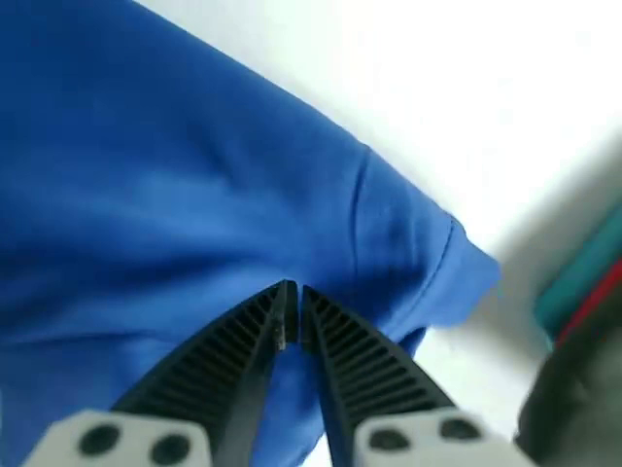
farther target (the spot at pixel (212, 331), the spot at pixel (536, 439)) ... the spot at pixel (536, 439)
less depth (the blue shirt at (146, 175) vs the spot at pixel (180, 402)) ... the spot at pixel (180, 402)
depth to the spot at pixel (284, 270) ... 16.5 cm
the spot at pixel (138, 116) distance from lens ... 14.9 cm
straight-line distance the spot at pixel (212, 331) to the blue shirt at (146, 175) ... 7.3 cm
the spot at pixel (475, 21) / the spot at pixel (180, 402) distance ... 15.1 cm
